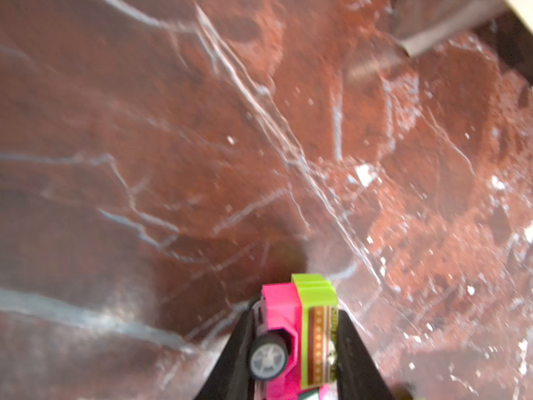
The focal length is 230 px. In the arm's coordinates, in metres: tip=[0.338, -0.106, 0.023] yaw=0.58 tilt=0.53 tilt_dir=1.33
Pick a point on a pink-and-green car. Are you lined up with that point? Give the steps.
Pink-and-green car: pixel (295, 311)
Going straight down, the gripper lands at: (298, 326)
Gap right in the image ≈ -0.005 m
Gap up in the image ≈ 0.013 m
Image right, in the arm's axes = (cos(yaw), sin(yaw)) = (cos(0.58), sin(0.58)) = (0.836, 0.548)
Image up, in the arm's axes = (-sin(yaw), cos(yaw)) = (-0.548, 0.836)
Move = gap right × image right + gap up × image up = -0.005 × (0.836, 0.548) + 0.013 × (-0.548, 0.836) = (-0.011, 0.008) m
Goal = tip + move = (0.338, -0.106) + (-0.011, 0.008) = (0.327, -0.098) m
Distance to move = √((-0.011)² + 0.008²) = 0.014 m
Lined up (within 0.02 m)? 0.014 < 0.02, so yes
